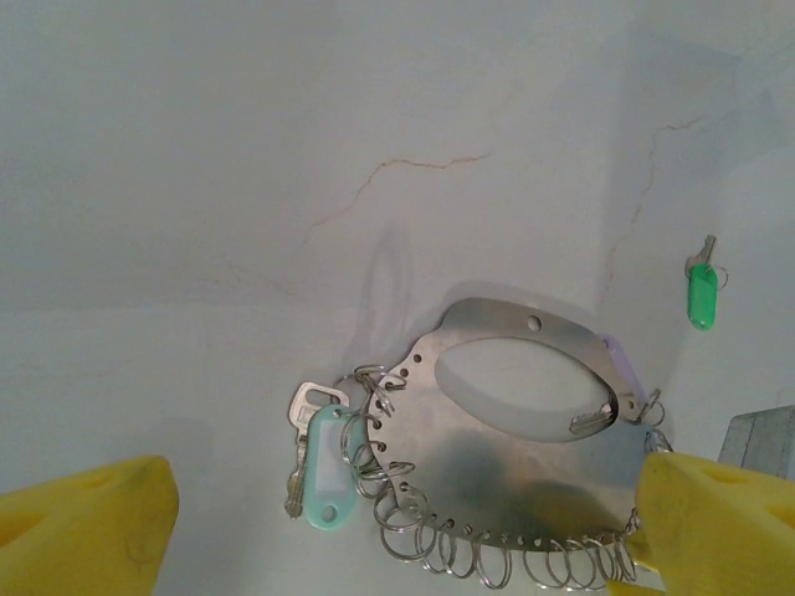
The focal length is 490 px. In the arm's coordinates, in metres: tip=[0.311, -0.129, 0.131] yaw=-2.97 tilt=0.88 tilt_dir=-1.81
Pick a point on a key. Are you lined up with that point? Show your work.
Key: at (302, 409)
Where the gripper would land if it went straight down: (278, 474)
Offset right in the picture ≈ 0.009 m
Offset up in the picture ≈ 0.026 m
Picture right, in the arm's axes = (cos(yaw), sin(yaw)) = (cos(-2.97), sin(-2.97)) = (-0.985, -0.171)
Picture up, in the arm's axes = (-sin(yaw), cos(yaw)) = (0.171, -0.985)
Move = offset right × picture right + offset up × picture up = 0.009 × (-0.985, -0.171) + 0.026 × (0.171, -0.985) = (-0.004, -0.027) m
Goal = tip + move = (0.311, -0.129) + (-0.004, -0.027) = (0.307, -0.156) m
Length of the move = √((-0.004)² + (-0.027)²) = 0.027 m
Lined up (within 0.02 m)? 0.027 ≥ 0.02, so no
